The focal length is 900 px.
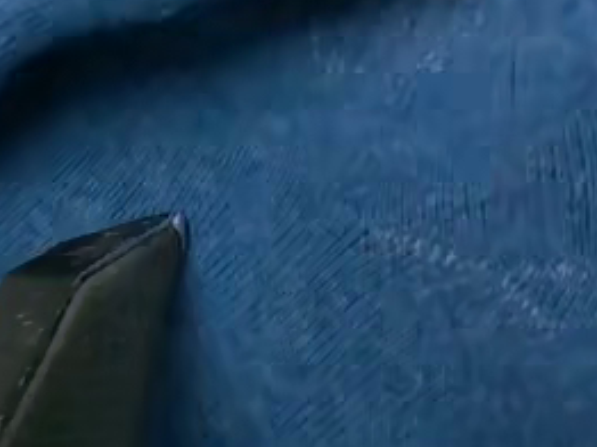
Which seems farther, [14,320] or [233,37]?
[233,37]

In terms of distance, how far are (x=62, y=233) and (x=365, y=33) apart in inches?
1.63

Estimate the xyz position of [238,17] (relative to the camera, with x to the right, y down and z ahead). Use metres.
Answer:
(-0.007, -0.025, 0.107)

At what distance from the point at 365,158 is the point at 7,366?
45 mm

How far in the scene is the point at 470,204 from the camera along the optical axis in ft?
0.314

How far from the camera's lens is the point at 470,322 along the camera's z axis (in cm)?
9.2

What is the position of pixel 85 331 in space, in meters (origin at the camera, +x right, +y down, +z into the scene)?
(-0.018, 0.009, 0.079)

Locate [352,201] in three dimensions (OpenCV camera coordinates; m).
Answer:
(0.006, -0.003, 0.100)

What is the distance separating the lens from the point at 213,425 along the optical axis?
0.096m

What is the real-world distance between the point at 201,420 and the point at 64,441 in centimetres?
2.2

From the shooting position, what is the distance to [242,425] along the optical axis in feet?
0.310

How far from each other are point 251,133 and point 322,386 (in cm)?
3.0

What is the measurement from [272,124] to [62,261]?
0.098ft

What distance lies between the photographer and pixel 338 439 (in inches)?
3.60

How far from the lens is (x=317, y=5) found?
0.352 ft

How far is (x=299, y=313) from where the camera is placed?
97mm

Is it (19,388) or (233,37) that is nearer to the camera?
(19,388)

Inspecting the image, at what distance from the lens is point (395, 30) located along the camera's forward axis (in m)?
0.105

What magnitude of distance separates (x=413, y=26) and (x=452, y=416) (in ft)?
0.148

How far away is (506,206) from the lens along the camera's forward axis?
95 millimetres
